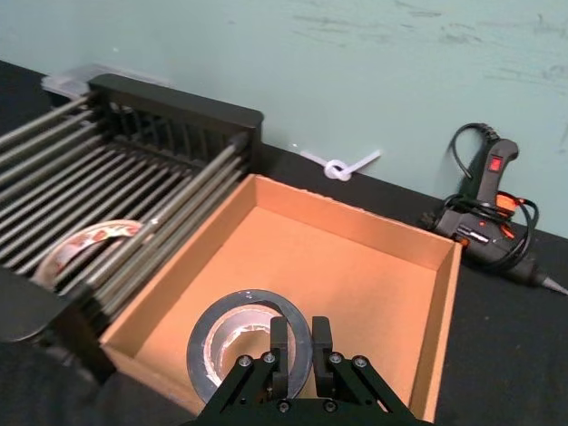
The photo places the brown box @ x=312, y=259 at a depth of 32.6 cm.
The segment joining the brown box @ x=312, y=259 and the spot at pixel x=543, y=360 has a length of 19.2 cm.
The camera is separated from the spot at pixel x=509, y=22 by 27.4 cm.
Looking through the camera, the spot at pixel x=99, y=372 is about 23.3 cm away.
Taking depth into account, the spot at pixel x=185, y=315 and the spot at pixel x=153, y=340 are 2.9 cm apart.
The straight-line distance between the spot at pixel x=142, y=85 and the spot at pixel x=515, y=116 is 37.0 cm.
